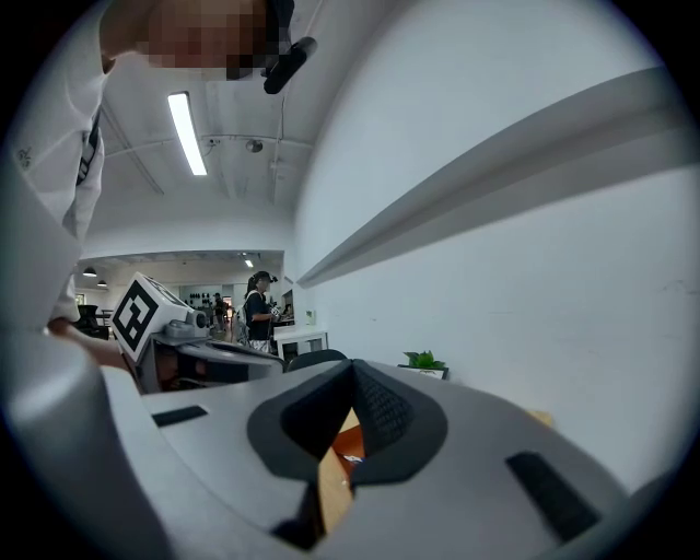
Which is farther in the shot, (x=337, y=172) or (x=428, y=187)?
(x=337, y=172)

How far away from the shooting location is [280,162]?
2065mm

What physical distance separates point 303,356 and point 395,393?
1135 mm

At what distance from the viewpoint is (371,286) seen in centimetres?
103.3

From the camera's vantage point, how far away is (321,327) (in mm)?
2088

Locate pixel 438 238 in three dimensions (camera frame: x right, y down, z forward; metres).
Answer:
(0.342, -0.160, 0.602)

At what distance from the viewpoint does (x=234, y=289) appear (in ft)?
14.510

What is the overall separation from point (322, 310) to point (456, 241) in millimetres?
1737

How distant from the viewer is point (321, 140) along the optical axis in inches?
60.63

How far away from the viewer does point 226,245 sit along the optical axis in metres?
2.684

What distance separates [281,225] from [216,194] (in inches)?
63.21

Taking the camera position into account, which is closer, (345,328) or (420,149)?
(420,149)

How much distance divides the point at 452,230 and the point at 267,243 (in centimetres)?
324.1

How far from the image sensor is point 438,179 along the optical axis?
45.2 cm

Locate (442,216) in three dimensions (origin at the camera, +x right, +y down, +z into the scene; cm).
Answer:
(35.3, -24.8, 57.5)

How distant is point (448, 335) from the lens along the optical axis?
1.850 feet

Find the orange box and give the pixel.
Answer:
(346, 442)
